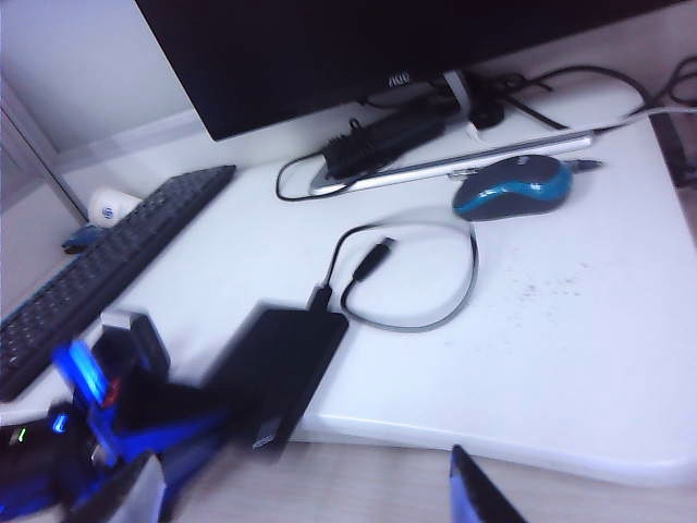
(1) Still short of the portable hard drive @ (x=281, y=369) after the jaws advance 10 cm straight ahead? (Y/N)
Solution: Y
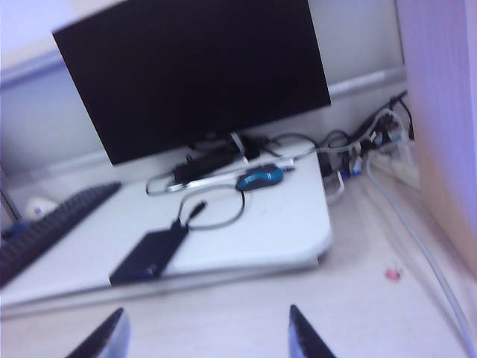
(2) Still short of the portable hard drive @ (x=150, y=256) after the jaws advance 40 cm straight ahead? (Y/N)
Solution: N
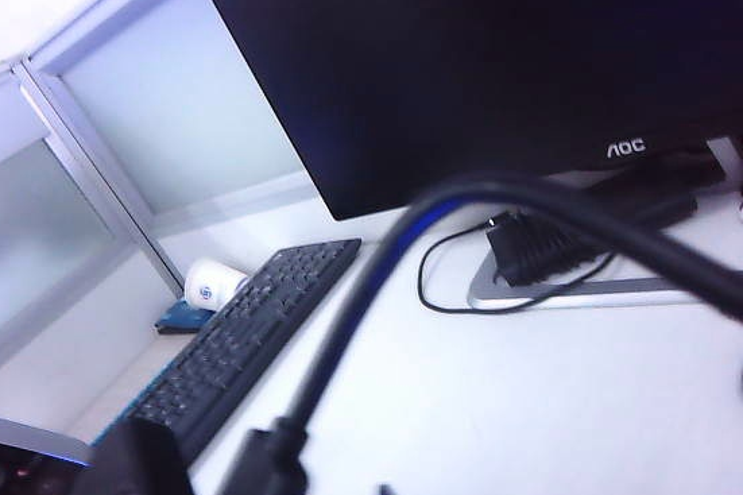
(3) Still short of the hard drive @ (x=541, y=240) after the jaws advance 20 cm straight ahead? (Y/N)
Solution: Y
